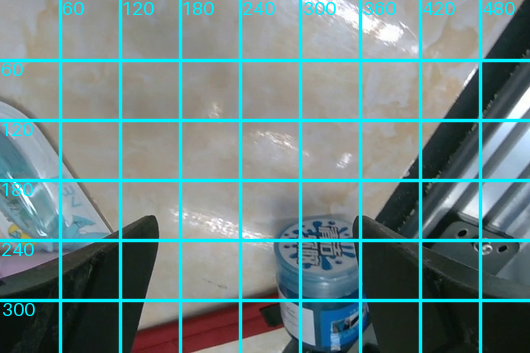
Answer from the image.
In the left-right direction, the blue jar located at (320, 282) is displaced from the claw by 3.9 cm right.
